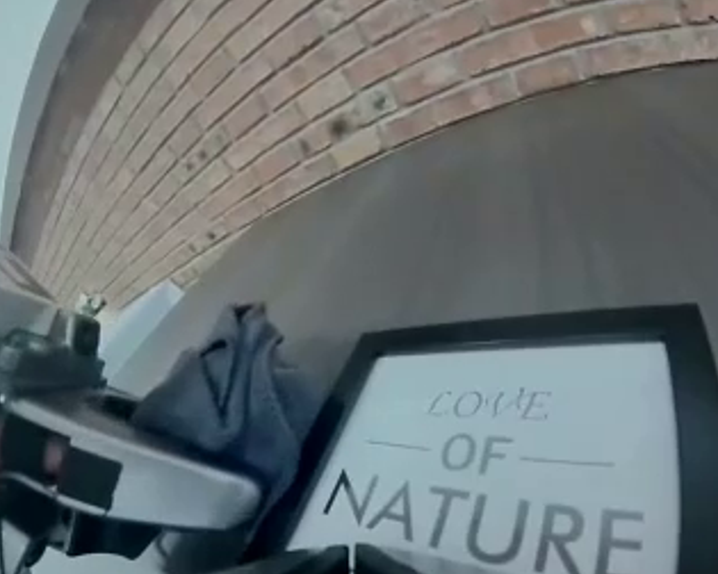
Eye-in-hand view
Prompt: camera to the surface at x=167, y=452 distance pls
(1) 101 millimetres
(2) 56 millimetres
(3) 182 millimetres
Response: 1

Prompt: I want to know how far the surface at x=167, y=452 is from the surface at x=331, y=340.
(1) 140 millimetres
(2) 306 millimetres
Response: 1

Prompt: Looking at this photo, is the surface at x=128, y=283 farther from the camera than the surface at x=372, y=94?
(1) No
(2) Yes
Response: 2

Prompt: Estimate how far from the lens the surface at x=402, y=247 is.
(1) 296 millimetres
(2) 167 millimetres
Response: 1

